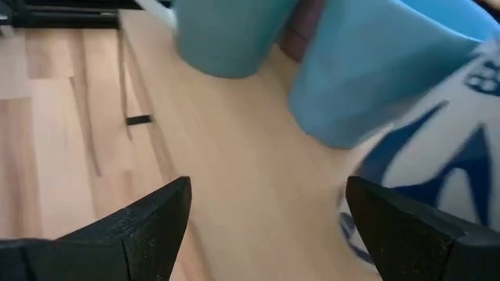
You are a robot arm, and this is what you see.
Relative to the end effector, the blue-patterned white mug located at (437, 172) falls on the right.
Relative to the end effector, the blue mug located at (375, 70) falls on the right.
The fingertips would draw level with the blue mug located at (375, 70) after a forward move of 4 centimeters.
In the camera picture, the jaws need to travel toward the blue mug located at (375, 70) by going up.
